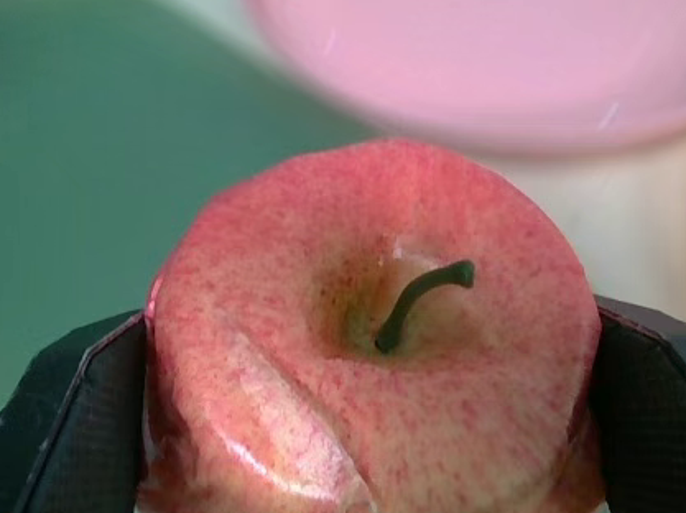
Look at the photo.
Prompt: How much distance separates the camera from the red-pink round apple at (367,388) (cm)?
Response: 7.7

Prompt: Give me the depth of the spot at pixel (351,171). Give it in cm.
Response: 10.1

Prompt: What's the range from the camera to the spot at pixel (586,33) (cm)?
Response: 25.2

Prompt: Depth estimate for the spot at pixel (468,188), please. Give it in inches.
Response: 4.0

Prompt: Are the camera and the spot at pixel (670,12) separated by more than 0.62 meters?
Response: Nope.

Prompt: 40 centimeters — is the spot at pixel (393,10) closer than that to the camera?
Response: Yep.

